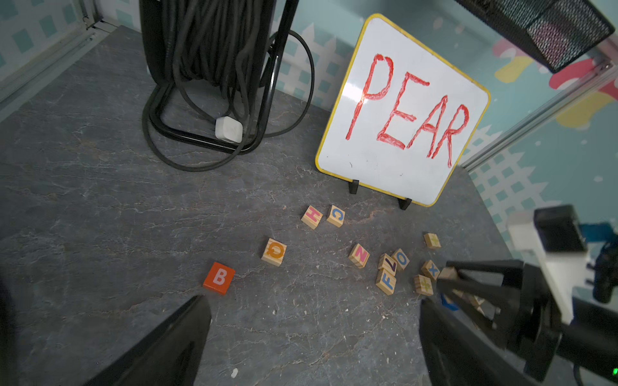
In this image, the depth of the whiteboard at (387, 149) is roughly 47 centimetres.
The lateral correction needed for the plus-sign block at (430, 270) is to the right.
Depth-wise, along the approach, the plus-sign block at (430, 270) lies in front of the fingers by 26 centimetres.
The side of the gripper that the whiteboard is on is the right.
